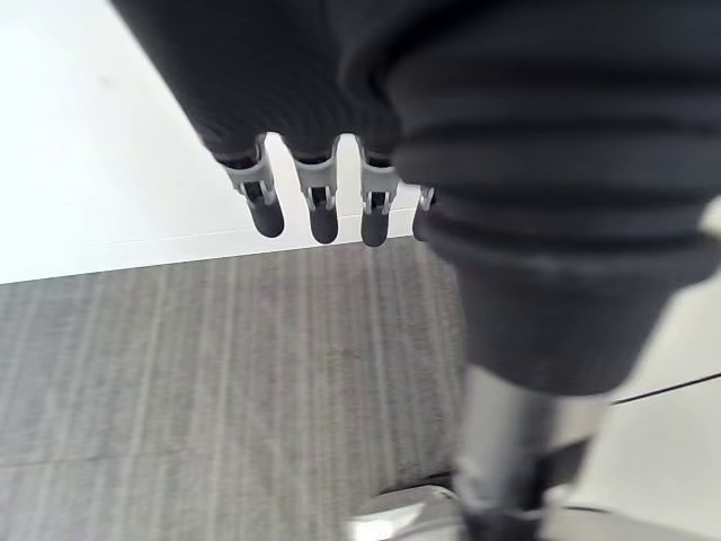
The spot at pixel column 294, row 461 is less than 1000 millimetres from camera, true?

Yes.

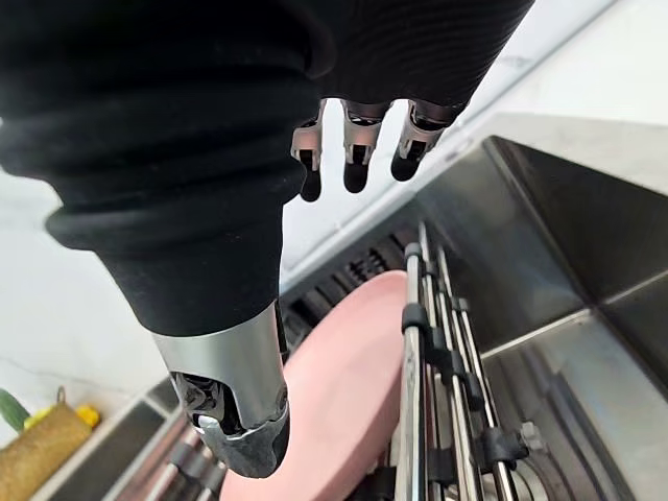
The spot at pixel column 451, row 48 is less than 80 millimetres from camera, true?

Yes.

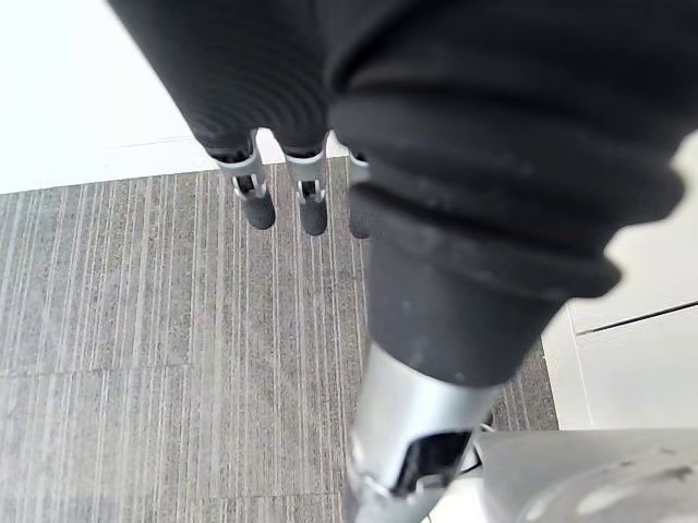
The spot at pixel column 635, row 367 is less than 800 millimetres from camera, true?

Yes.

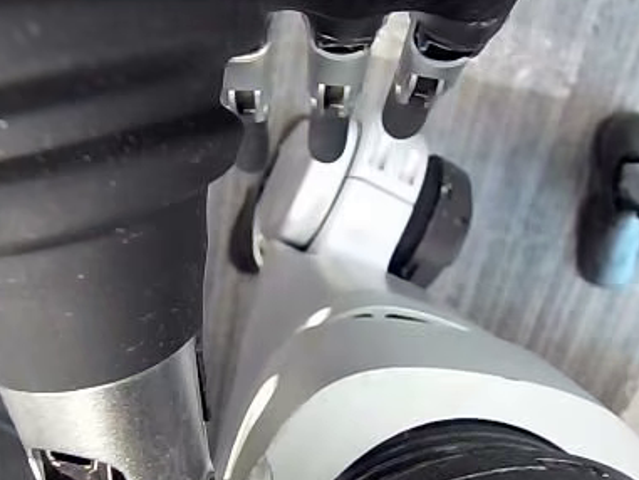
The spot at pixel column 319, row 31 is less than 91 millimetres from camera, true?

No.

